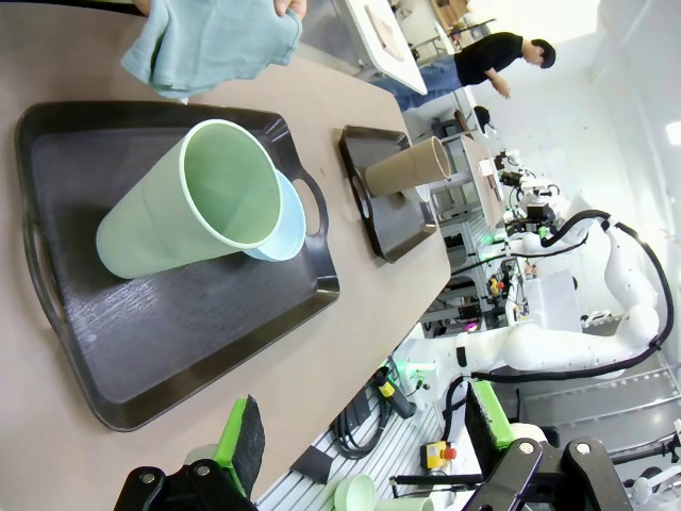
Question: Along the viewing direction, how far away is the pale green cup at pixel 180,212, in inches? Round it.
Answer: around 8 in

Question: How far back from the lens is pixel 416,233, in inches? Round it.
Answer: around 39 in

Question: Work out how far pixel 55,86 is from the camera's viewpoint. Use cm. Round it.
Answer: around 25 cm

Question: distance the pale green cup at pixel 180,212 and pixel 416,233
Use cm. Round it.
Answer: around 83 cm

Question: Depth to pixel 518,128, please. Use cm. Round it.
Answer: around 448 cm

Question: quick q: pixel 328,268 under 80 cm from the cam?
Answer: yep

